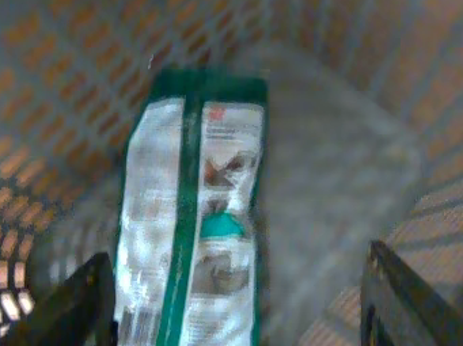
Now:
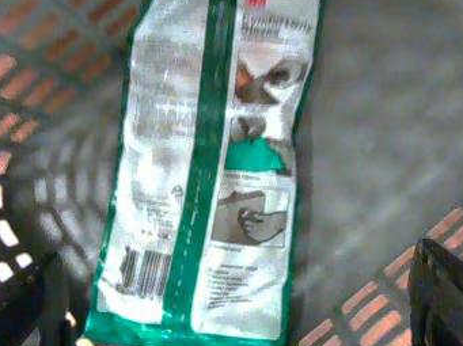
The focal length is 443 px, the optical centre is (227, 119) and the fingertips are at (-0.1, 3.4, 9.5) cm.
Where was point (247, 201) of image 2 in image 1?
[217, 262]
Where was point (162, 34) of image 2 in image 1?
[149, 141]
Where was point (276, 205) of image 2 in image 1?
[240, 263]
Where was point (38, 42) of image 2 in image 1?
[62, 152]
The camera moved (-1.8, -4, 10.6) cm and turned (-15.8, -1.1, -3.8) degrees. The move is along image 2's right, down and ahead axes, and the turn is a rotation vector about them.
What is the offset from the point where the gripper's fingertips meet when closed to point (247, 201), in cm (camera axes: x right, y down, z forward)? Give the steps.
Match in image 1: (217, 262)
Lens distortion: small
Corrected for the turn = (217, 262) rotated by (15.8, 1.1, 3.8) degrees = (221, 135)
Disparity in y = 135 − 201 = -66 px
Pixels from centre = 135 − 119 = 16 px
Depth = (focal length × move down − pixels from centre × move ahead) ÷ disparity = (443 × (-4) − 16 × 10.6) ÷ (-66) = (-1772 − 169.6) ÷ (-66) = -1941.6 ÷ (-66) = 29.4 cm
Right of the camera = (x − centre x) × depth ÷ focal length = (247 − 227) × 29.4 ÷ 443 = 1.3 cm
Down from the camera = (y − centre y) × depth ÷ focal length = (201 − 119) × 29.4 ÷ 443 = 5.4 cm
From the fingertips = (right, down, depth) − fingertips = (1.3, 5.4, 29.4) − (-0.1, 3.4, 9.5) = (1.4, 2.0, 19.9) cm
Would the fingertips close on that exact spot? no
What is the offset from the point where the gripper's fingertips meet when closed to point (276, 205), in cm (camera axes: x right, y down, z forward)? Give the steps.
Match in image 1: (240, 263)
Lens distortion: small
Corrected for the turn = (240, 263) rotated by (15.8, 1.1, 3.8) degrees = (243, 137)
Disparity in y = 137 − 205 = -68 px
Pixels from centre = 137 − 119 = 18 px
Depth = (focal length × move down − pixels from centre × move ahead) ÷ disparity = (443 × (-4) − 18 × 10.6) ÷ (-68) = (-1772 − 190.8) ÷ (-68) = -1962.8 ÷ (-68) = 28.9 cm
Right of the camera = (x − centre x) × depth ÷ focal length = (276 − 227) × 28.9 ÷ 443 = 3.2 cm
Down from the camera = (y − centre y) × depth ÷ focal length = (205 − 119) × 28.9 ÷ 443 = 5.6 cm
From the fingertips = (right, down, depth) − fingertips = (3.2, 5.6, 28.9) − (-0.1, 3.4, 9.5) = (3.3, 2.2, 19.4) cm
Would the fingertips close on that exact spot? no
